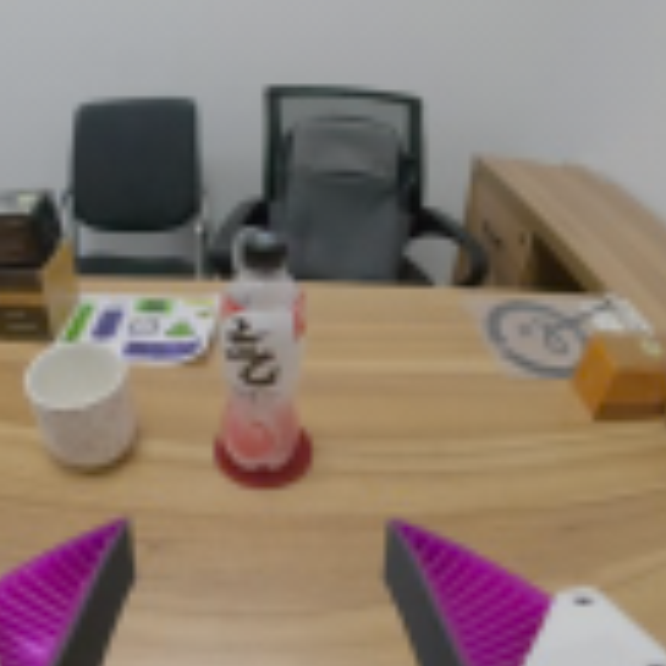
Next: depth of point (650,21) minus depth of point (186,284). around 37.9cm
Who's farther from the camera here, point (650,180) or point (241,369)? point (650,180)
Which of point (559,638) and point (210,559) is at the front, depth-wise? point (559,638)
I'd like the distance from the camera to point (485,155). around 141.6cm
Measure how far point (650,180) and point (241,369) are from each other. around 138.3cm
